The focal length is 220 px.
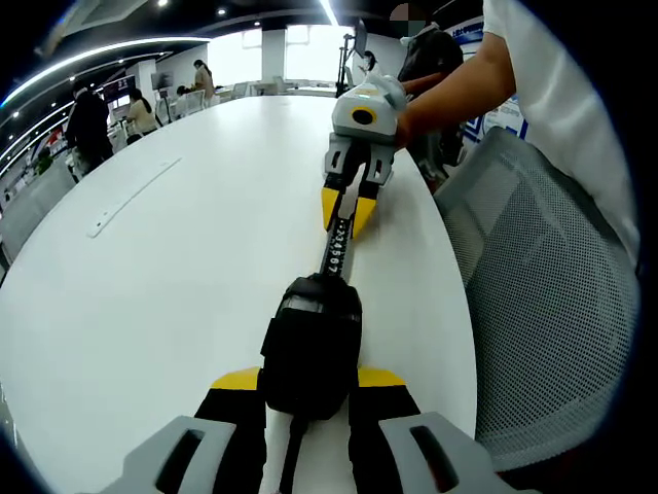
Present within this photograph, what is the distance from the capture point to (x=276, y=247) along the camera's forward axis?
0.793ft

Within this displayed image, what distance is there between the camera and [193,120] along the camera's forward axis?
773 millimetres

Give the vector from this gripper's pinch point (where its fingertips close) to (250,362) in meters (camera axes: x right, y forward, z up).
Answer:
(-0.057, 0.042, -0.024)

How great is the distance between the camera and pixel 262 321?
0.183 metres

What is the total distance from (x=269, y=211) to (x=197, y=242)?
0.104 m

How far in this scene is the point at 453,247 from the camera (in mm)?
293

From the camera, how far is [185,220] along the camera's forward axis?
266 mm

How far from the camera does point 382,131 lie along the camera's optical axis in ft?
0.693

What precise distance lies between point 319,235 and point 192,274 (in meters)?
0.153

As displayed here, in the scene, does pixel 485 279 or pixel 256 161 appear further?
pixel 256 161

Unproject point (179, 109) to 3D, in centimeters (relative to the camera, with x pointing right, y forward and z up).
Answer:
(-220.2, 232.8, 242.4)

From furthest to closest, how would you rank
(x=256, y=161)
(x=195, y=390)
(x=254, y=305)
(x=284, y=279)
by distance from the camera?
(x=256, y=161) > (x=284, y=279) > (x=254, y=305) > (x=195, y=390)

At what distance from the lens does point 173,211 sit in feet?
0.917

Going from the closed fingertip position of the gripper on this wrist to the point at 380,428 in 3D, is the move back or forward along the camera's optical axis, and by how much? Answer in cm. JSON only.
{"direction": "back", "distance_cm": 6.2}

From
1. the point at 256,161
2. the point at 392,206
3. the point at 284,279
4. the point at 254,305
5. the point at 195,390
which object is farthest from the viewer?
the point at 256,161

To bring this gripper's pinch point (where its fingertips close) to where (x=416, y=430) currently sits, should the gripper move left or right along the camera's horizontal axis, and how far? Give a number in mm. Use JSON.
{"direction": "right", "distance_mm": 28}

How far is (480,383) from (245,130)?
31.30 inches

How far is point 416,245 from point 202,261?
0.263 meters

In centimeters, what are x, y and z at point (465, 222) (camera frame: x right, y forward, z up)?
(23.8, 28.7, 6.1)

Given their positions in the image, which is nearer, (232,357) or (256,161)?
(232,357)

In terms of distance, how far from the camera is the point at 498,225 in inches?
8.76

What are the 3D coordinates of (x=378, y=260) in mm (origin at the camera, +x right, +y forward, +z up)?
(70, 240, 0)

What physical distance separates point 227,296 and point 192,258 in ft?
0.240

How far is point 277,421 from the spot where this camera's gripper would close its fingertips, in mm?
70

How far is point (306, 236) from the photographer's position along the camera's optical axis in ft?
0.843

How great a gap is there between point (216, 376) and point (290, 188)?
0.278 m

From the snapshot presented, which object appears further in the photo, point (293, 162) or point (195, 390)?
point (293, 162)
